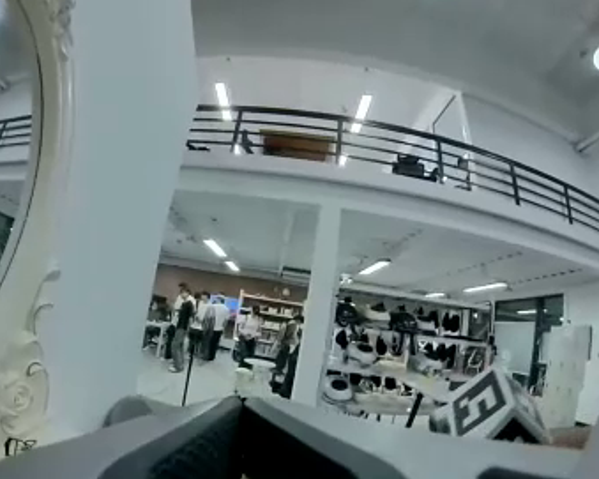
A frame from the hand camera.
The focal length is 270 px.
Please report the distance between the lens and pixel x=170, y=297. [centimetres] A rough figure will do. -> Close to 486 cm.
Pixel x=327, y=83 farther than pixel x=338, y=301 by in centimetres? A rough figure will do. -> 164 cm.
Find the distance between pixel x=341, y=205 and the camera. [centimetres] A rough figure will do. -> The camera is 290 cm from pixel x=341, y=205.
